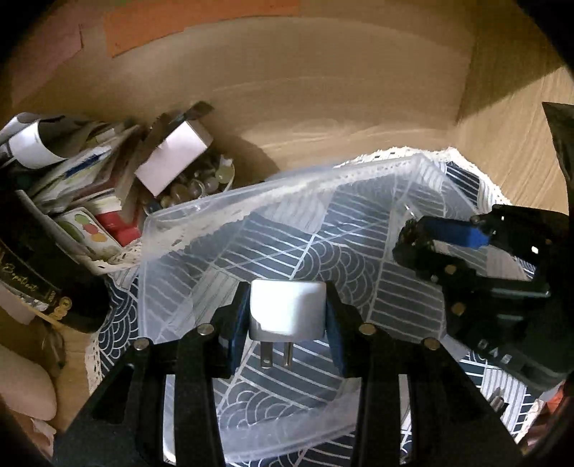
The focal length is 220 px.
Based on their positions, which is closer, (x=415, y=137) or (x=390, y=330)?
(x=390, y=330)

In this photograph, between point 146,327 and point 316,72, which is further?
point 316,72

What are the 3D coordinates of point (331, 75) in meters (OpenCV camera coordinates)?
(0.053, -0.186, 0.212)

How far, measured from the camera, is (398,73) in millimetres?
216

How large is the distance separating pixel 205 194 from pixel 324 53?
8.09 inches

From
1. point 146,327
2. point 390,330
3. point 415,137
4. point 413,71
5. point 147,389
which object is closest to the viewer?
point 147,389

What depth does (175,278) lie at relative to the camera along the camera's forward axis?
0.182 metres

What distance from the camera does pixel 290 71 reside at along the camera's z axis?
0.653ft

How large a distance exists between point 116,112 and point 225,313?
25.0 centimetres

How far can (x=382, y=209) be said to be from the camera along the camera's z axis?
0.233 metres

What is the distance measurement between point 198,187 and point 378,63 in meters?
0.266

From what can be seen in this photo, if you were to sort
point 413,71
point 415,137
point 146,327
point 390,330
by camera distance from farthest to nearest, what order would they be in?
1. point 415,137
2. point 413,71
3. point 390,330
4. point 146,327

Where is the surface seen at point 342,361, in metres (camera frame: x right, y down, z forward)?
(0.020, 0.046, 0.067)

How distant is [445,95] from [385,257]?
1.028ft

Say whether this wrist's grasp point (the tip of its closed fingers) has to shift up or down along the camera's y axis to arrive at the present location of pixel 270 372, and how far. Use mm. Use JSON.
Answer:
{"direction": "down", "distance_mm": 68}

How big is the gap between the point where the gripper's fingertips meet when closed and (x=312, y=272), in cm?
6.2

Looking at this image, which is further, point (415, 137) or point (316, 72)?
point (415, 137)

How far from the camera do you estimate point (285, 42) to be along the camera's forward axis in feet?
0.557

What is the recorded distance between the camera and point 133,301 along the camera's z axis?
163mm

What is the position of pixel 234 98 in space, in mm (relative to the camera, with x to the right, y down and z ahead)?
(-59, -149, 208)

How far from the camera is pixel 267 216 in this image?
0.752 feet

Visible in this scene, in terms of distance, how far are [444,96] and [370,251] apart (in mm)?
313

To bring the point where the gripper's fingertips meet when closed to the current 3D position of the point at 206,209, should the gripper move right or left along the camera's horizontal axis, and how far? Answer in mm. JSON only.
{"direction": "left", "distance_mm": 59}

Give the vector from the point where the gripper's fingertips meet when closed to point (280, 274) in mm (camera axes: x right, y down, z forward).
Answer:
(-6, 3, 59)

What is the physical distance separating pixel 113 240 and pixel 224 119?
7.04 inches

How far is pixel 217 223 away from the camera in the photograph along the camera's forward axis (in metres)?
0.200

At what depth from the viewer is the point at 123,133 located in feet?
0.476
